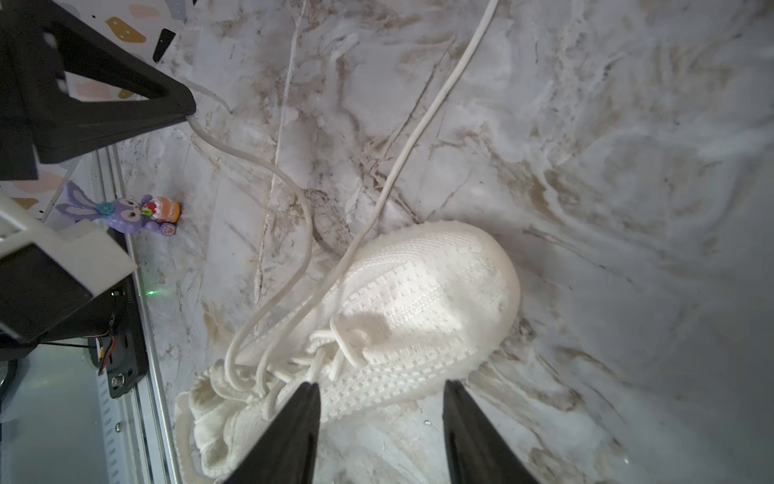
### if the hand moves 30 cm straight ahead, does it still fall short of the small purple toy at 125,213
no

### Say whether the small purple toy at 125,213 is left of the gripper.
yes

